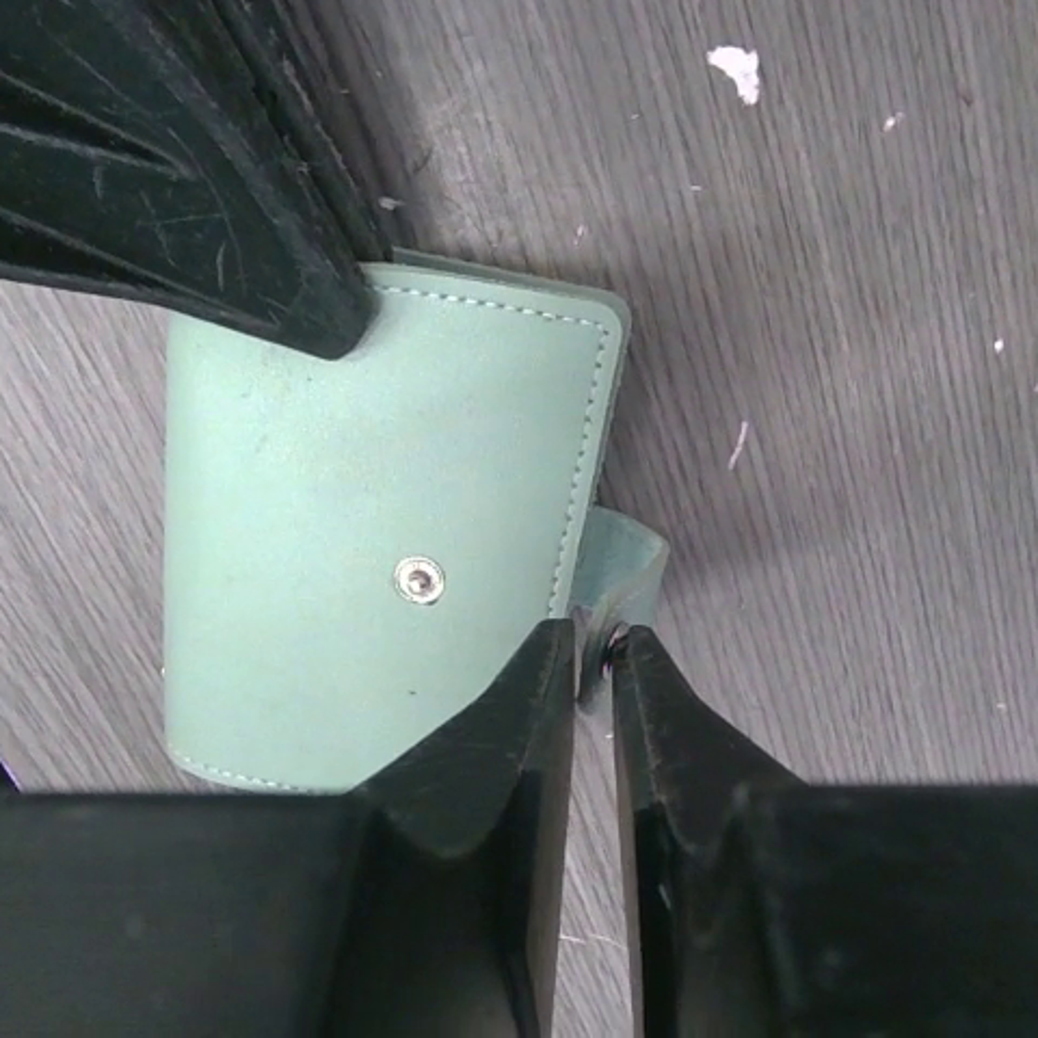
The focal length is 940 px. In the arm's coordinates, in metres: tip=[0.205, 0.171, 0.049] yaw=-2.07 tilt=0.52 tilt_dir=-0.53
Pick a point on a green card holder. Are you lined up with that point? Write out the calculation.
Green card holder: at (392, 530)
Going straight down, the gripper lands at: (588, 602)
Error right in the picture: about -0.033 m
Error up in the picture: about 0.014 m
Picture right, in the arm's axes = (cos(yaw), sin(yaw)) = (cos(-2.07), sin(-2.07)) = (-0.479, -0.878)
Picture up, in the arm's axes = (-sin(yaw), cos(yaw)) = (0.878, -0.479)
Move = error right * picture right + error up * picture up = -0.033 * (-0.479, -0.878) + 0.014 * (0.878, -0.479) = (0.028, 0.022) m
New position = tip + move = (0.205, 0.171) + (0.028, 0.022) = (0.233, 0.193) m
Length of the move = sqrt(0.028^2 + 0.022^2) = 0.036 m
Lined up (within 0.02 m)? 0.036 >= 0.02, so no
